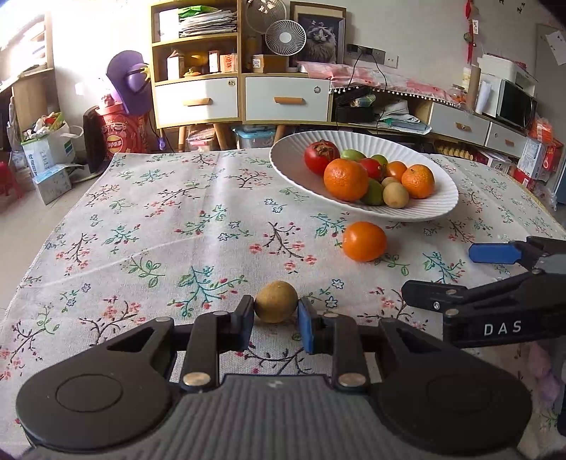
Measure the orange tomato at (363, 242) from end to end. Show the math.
Actual size: about 3.2 cm
Endpoints: (362, 262), (366, 221)
Size in the image = sqrt((366 - 362)^2 + (262 - 221)^2) = 41 px
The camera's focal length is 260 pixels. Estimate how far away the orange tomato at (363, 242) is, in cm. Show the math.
Distance = focal length * actual size / size in the image = 260 * 3.2 / 41 = 20.3 cm
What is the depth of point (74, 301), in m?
0.160
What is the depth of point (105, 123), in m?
0.974
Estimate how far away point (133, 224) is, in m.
0.235
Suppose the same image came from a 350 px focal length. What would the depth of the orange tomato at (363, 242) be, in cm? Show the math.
Distance = focal length * actual size / size in the image = 350 * 3.2 / 41 = 27.3 cm
